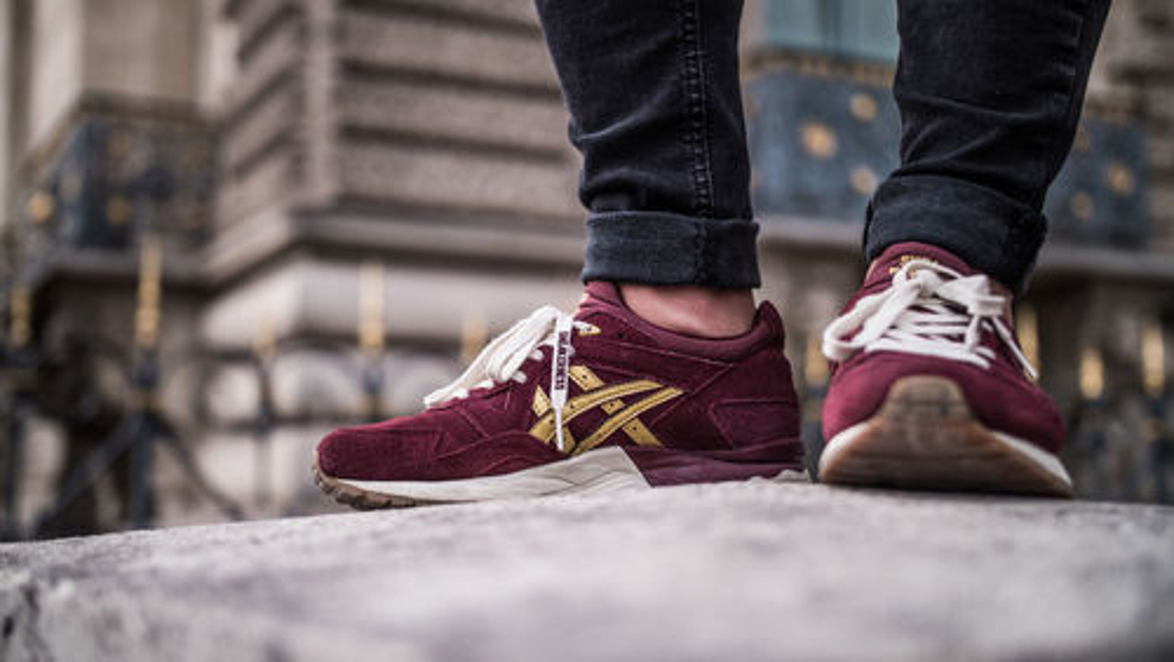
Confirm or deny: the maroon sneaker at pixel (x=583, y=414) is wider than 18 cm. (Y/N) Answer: N
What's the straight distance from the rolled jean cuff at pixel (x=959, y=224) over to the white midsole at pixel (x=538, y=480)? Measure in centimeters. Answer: ~29.9 cm
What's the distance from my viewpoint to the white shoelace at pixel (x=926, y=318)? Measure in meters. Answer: I'd say 0.931 m.
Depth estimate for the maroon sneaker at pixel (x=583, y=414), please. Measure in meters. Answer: Approximately 1.035 m.
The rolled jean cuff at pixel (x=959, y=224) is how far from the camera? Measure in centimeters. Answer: 95.3 cm from the camera.
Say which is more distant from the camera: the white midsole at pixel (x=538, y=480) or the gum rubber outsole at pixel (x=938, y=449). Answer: The farther one is the white midsole.
